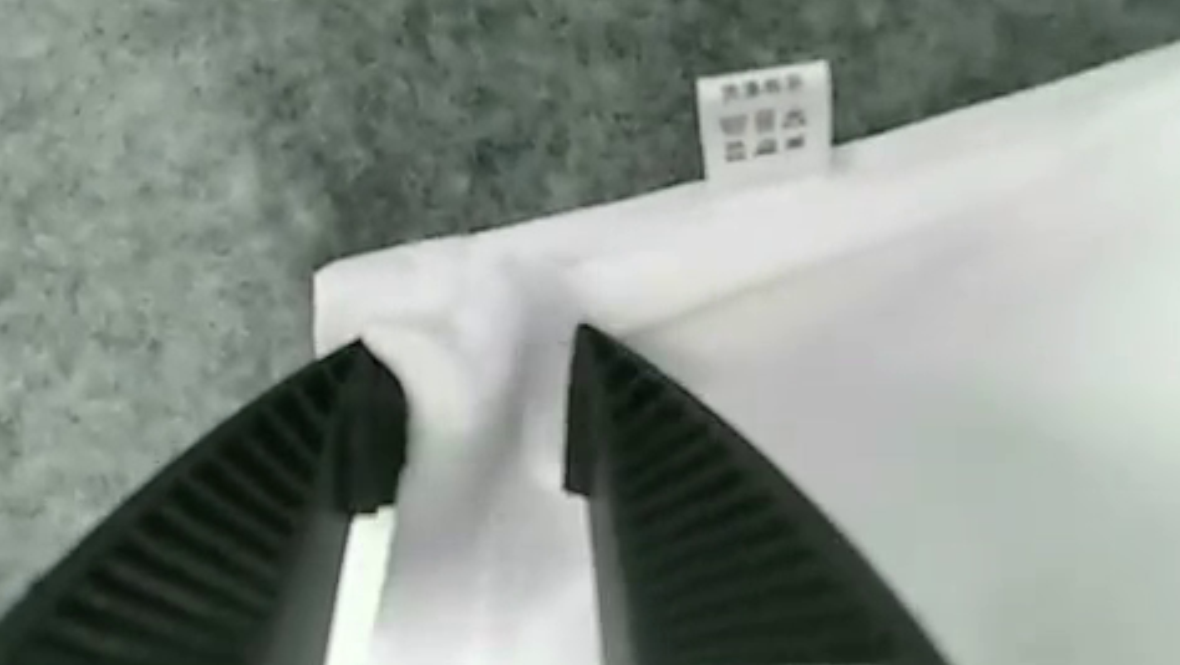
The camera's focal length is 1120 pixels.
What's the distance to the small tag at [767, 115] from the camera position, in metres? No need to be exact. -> Around 0.13 m.
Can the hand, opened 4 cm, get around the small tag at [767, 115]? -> yes
